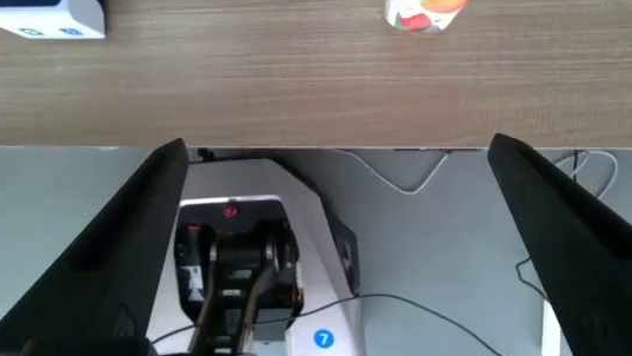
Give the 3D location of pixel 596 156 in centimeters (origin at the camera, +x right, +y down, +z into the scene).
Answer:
(73.6, -5.8, 102.1)

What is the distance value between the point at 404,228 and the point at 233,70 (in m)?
0.88

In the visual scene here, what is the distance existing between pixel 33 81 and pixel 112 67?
9.3 cm

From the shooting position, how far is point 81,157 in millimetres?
1168

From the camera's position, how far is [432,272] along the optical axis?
1144 millimetres

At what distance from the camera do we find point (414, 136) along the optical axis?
13.86 inches

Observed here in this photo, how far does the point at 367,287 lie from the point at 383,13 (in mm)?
969

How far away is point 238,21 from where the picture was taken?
1.169 feet

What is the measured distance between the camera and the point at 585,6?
32.3 centimetres

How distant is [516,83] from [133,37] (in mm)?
361

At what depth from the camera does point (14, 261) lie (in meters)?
1.24

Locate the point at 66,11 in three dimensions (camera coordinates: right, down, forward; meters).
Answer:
(-0.222, -0.148, 0.329)

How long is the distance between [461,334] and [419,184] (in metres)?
0.47

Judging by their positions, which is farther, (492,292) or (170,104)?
(492,292)

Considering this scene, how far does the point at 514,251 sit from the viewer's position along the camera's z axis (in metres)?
1.10

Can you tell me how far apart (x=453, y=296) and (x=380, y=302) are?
0.21 metres

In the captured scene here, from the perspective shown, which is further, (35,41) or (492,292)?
(492,292)

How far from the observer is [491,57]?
0.34m

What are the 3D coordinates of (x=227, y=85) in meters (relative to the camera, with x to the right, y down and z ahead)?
(-0.085, -0.089, 0.363)

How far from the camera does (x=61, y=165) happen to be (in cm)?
118.0

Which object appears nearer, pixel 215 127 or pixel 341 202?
pixel 215 127
